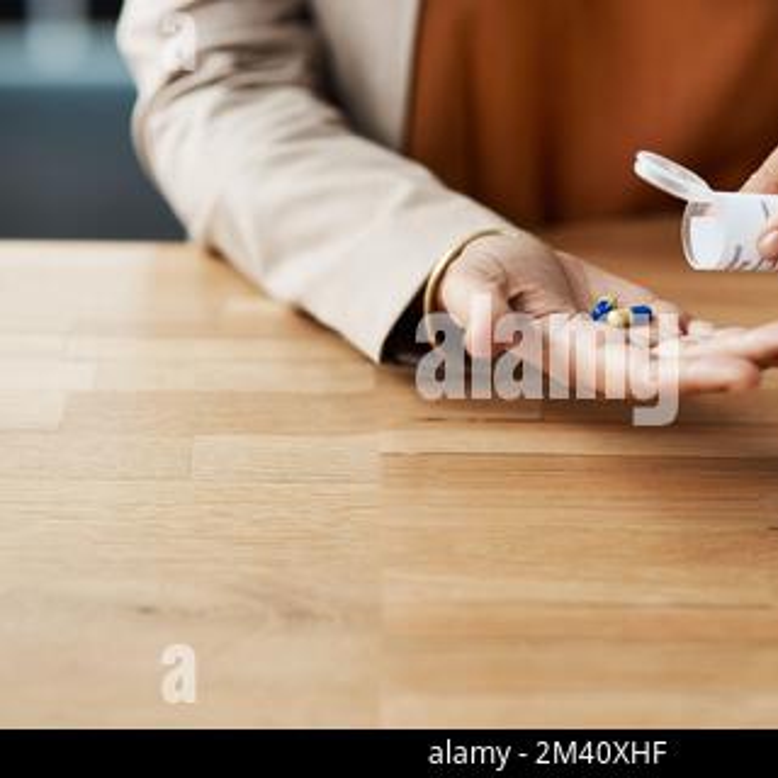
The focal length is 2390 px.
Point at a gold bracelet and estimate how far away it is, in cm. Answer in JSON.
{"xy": [441, 273], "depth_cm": 107.0}
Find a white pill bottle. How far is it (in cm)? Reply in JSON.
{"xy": [718, 217], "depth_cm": 101.5}
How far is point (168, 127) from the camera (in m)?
1.22
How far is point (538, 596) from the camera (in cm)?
93.0
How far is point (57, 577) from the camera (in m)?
0.93
